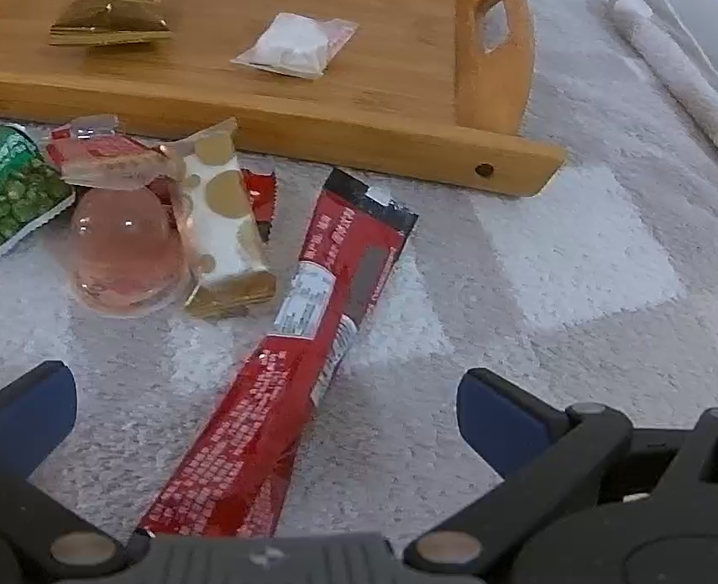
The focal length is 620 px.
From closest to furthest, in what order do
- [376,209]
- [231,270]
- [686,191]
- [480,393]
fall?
[480,393] < [231,270] < [376,209] < [686,191]

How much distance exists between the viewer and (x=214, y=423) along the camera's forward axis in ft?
0.542

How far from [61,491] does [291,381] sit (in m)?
0.077

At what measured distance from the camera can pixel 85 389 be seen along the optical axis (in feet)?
0.616

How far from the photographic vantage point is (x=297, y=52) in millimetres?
282

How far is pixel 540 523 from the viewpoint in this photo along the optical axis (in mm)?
68

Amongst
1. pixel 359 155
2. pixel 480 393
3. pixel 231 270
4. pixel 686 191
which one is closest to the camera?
pixel 480 393

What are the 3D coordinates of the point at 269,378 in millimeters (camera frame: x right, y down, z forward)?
(-25, 25, 177)

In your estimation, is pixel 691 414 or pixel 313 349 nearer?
pixel 313 349

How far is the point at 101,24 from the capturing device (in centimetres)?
28.6

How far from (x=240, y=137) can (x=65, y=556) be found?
0.729ft

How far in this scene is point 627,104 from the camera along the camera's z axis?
13.16 inches

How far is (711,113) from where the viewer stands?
1.069ft

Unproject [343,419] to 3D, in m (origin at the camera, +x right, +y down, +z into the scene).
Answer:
(-0.004, 0.039, 0.193)

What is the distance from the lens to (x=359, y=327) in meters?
0.212

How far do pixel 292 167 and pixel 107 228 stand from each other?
9.2cm

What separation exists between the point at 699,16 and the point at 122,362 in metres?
0.552

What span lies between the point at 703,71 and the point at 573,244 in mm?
221

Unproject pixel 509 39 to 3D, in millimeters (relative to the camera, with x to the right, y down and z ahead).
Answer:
(78, -123, 291)

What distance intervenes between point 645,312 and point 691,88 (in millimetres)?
197

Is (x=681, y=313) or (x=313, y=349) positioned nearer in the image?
(x=313, y=349)

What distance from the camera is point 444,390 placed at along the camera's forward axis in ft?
0.666

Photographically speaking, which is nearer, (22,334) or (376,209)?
(22,334)
